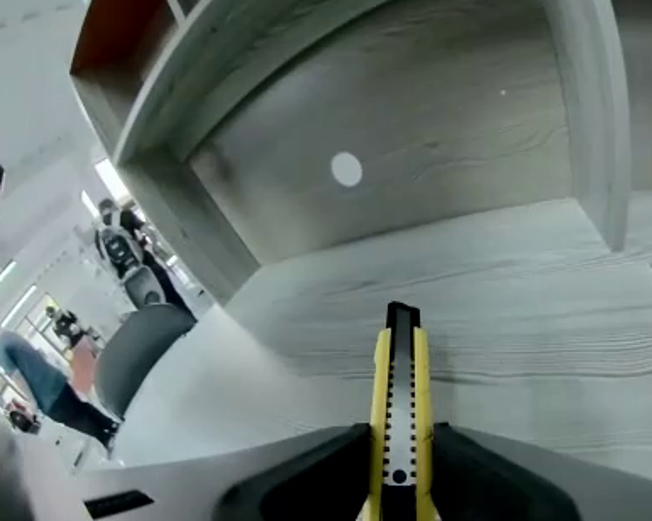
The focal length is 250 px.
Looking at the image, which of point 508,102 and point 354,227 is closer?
point 508,102

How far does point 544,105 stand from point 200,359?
576 millimetres

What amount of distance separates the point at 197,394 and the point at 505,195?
47.9cm

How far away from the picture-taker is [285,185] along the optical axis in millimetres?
446

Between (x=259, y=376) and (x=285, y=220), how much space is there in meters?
0.301

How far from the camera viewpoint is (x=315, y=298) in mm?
340

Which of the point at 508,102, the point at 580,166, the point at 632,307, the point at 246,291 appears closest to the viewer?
the point at 632,307

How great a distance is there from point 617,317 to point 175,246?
60.3cm

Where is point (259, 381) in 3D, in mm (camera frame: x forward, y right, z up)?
(259, -75, -124)

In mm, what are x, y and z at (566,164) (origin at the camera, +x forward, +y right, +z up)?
(209, 269, 127)

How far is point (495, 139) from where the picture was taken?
0.806ft

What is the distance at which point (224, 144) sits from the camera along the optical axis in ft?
1.477

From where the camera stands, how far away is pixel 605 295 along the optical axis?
110mm

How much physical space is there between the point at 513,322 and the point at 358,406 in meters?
0.132

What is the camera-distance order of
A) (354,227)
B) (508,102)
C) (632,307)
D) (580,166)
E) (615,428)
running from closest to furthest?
1. (615,428)
2. (632,307)
3. (580,166)
4. (508,102)
5. (354,227)

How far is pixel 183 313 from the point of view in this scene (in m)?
0.957

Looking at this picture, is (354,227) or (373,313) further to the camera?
(354,227)

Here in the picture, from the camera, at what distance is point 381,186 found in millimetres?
362

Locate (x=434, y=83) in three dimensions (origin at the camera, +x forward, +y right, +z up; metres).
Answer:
(0.250, 0.110, 0.208)

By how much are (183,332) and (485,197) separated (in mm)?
1035

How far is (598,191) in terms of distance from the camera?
14.7 cm

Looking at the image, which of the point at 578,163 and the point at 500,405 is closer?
the point at 500,405

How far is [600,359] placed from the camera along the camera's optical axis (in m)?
0.085
